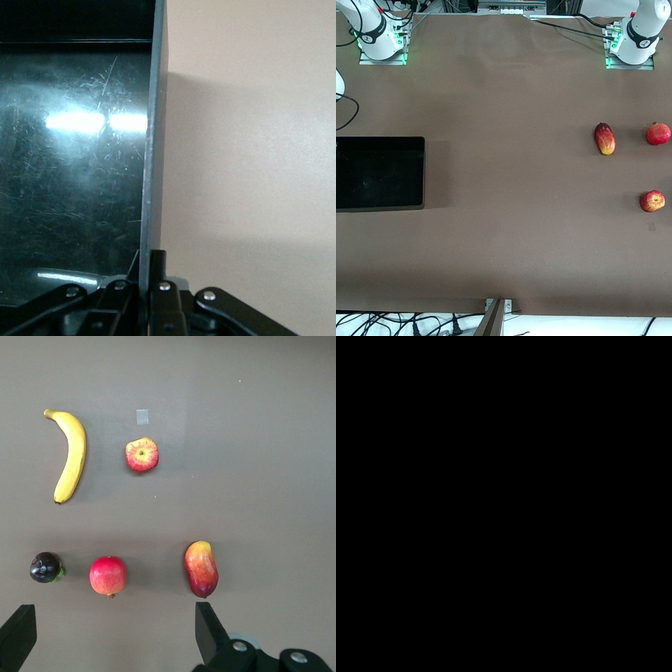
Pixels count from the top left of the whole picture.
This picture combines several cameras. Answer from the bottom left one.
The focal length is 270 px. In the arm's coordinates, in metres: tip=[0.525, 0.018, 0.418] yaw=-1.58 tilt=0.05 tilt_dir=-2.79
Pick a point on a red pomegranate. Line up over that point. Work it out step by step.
Red pomegranate: pixel (107, 575)
Where the gripper would land: (126, 509)
Error right in the image ≈ -0.037 m
Error up in the image ≈ -0.120 m
Image right, in the arm's axes = (cos(yaw), sin(yaw)) = (cos(-1.58), sin(-1.58)) = (-0.009, -1.000)
Image up, in the arm's axes = (-sin(yaw), cos(yaw)) = (1.000, -0.009)
Move = error right × image right + error up × image up = -0.037 × (-0.009, -1.000) + (-0.120) × (1.000, -0.009) = (-0.120, 0.038) m
Target = tip + move = (0.525, 0.018) + (-0.120, 0.038) = (0.405, 0.056) m
Length of the move = √((-0.120)² + 0.038²) = 0.126 m
Lined up to begin with (within 0.02 m)? 0.126 ≥ 0.02, so no
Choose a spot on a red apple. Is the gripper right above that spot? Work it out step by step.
Red apple: pixel (142, 454)
Where the gripper would land: (126, 509)
Error right in the image ≈ 0.033 m
Error up in the image ≈ 0.113 m
Image right, in the arm's axes = (cos(yaw), sin(yaw)) = (cos(-1.58), sin(-1.58)) = (-0.009, -1.000)
Image up, in the arm's axes = (-sin(yaw), cos(yaw)) = (1.000, -0.009)
Move = error right × image right + error up × image up = 0.033 × (-0.009, -1.000) + 0.113 × (1.000, -0.009) = (0.113, -0.034) m
Target = tip + move = (0.525, 0.018) + (0.113, -0.034) = (0.638, -0.016) m
Length of the move = √(0.113² + (-0.034)²) = 0.118 m
Lined up (within 0.02 m)? 0.118 ≥ 0.02, so no
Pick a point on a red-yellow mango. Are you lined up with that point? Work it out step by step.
Red-yellow mango: pixel (202, 568)
Where the gripper would land: (126, 509)
Error right in the image ≈ 0.154 m
Error up in the image ≈ -0.117 m
Image right, in the arm's axes = (cos(yaw), sin(yaw)) = (cos(-1.58), sin(-1.58)) = (-0.009, -1.000)
Image up, in the arm's axes = (-sin(yaw), cos(yaw)) = (1.000, -0.009)
Move = error right × image right + error up × image up = 0.154 × (-0.009, -1.000) + (-0.117) × (1.000, -0.009) = (-0.118, -0.153) m
Target = tip + move = (0.525, 0.018) + (-0.118, -0.153) = (0.407, -0.135) m
Length of the move = √((-0.118)² + (-0.153)²) = 0.193 m
Lined up (within 0.02 m)? 0.193 ≥ 0.02, so no
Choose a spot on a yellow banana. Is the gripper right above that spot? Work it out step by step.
Yellow banana: pixel (71, 454)
Where the gripper would land: (126, 509)
Error right in the image ≈ -0.105 m
Error up in the image ≈ 0.117 m
Image right, in the arm's axes = (cos(yaw), sin(yaw)) = (cos(-1.58), sin(-1.58)) = (-0.009, -1.000)
Image up, in the arm's axes = (-sin(yaw), cos(yaw)) = (1.000, -0.009)
Move = error right × image right + error up × image up = -0.105 × (-0.009, -1.000) + 0.117 × (1.000, -0.009) = (0.118, 0.104) m
Target = tip + move = (0.525, 0.018) + (0.118, 0.104) = (0.643, 0.122) m
Length of the move = √(0.118² + 0.104²) = 0.157 m
Lined up (within 0.02 m)? 0.157 ≥ 0.02, so no
